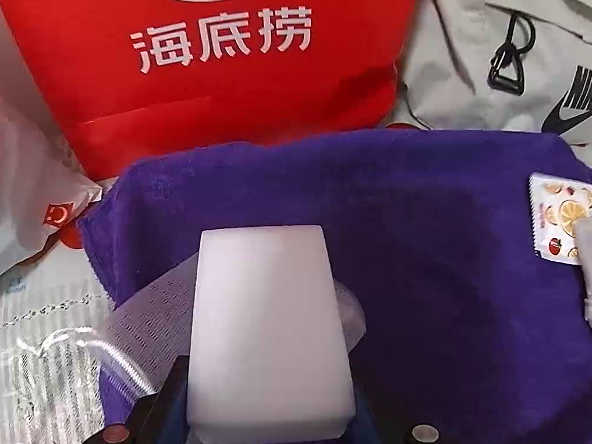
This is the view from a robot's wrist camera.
**Please report the distance between the lens and the purple towel. Answer in millimeters.**
approx. 166 mm

**What would you say the width of the white foam block is? Answer in millimeters.**
approx. 49 mm

